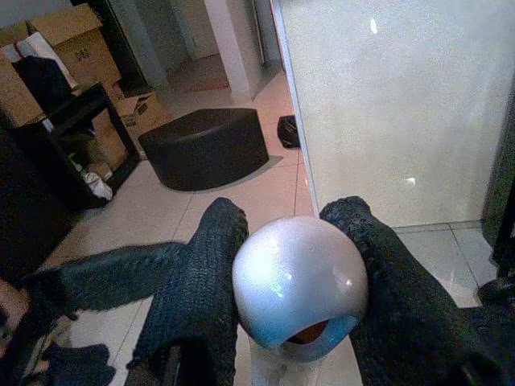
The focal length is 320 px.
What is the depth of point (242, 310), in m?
0.065
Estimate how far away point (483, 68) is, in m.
0.773
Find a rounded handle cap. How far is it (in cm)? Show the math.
Position in the image: (299, 281)
Edges: (249, 237), (346, 334)
Apparent size = sqrt((346 - 249)**2 + (334 - 237)**2) = 137 px
Actual size ~ 2.9 cm
Depth = focal length * actual size / apparent size = 320 * 2.9 / 137 = 6.8 cm
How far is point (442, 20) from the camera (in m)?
0.728
